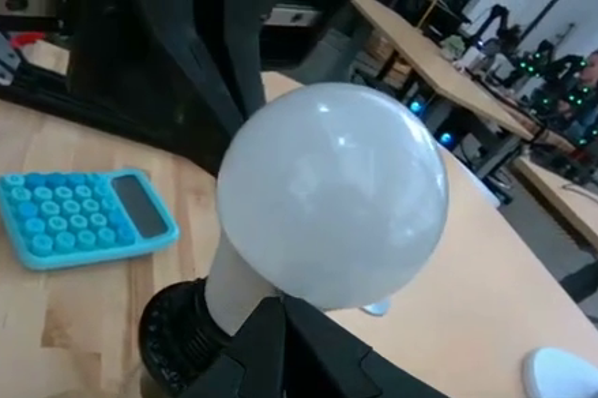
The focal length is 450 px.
[request] Sliding the blue calculator away from the lightbulb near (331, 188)? Push it left or right, as the camera sees it?
[reply] Left.
[request] Of the lightbulb and the blue calculator, how many sit further right in the photo than the blue calculator: one or none?
[reply] One.
[request] If the camera fired its flash, would the blue calculator catch more of that light than the lightbulb?
[reply] No.
